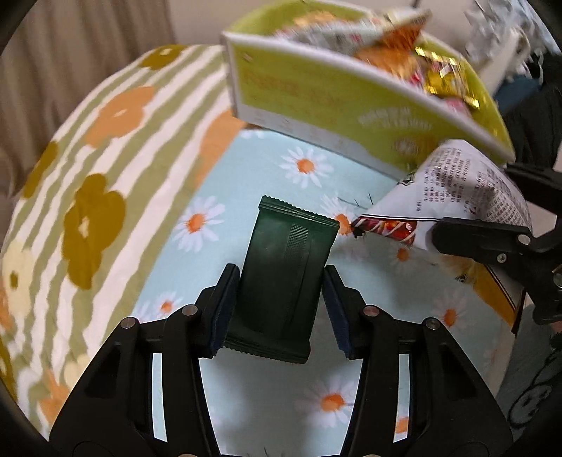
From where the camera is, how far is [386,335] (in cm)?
6.0

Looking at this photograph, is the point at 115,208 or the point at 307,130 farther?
the point at 115,208

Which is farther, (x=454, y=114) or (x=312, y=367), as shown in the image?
(x=312, y=367)

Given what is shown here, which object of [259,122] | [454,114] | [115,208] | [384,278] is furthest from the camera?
[115,208]

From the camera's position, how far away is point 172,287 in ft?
0.554

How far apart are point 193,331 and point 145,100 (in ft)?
2.397

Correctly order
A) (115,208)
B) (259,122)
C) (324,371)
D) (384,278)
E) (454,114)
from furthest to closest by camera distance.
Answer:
(115,208) > (259,122) > (384,278) > (324,371) > (454,114)

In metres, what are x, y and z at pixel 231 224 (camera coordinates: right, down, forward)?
(-0.046, 0.008, 0.194)

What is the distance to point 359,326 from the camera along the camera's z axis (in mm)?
69

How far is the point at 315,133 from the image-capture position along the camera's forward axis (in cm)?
21.2

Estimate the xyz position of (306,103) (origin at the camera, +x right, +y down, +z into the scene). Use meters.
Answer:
(0.022, -0.102, 0.177)

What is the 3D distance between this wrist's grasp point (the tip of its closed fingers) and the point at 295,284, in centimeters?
1.6

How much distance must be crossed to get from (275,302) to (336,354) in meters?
0.092

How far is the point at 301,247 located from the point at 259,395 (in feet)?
0.443

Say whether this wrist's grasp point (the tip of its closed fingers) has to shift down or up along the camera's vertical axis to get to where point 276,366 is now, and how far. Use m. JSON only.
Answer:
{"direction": "down", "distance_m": 0.088}

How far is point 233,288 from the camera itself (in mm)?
104

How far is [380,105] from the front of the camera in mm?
142

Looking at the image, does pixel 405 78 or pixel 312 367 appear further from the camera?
pixel 405 78

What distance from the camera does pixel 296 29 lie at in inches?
5.67

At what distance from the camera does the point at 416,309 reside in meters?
0.165

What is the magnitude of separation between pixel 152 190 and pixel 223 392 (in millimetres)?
404

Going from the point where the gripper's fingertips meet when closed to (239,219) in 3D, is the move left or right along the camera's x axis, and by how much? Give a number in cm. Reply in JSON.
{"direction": "left", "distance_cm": 3.9}

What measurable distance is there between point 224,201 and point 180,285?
91 millimetres

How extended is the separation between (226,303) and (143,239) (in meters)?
0.357

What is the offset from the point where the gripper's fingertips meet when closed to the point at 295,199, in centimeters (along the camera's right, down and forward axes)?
(1.3, -5.0, 7.5)

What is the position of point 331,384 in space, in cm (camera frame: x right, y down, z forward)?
(4.2, 14.3, 13.8)

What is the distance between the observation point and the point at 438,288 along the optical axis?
0.568 ft
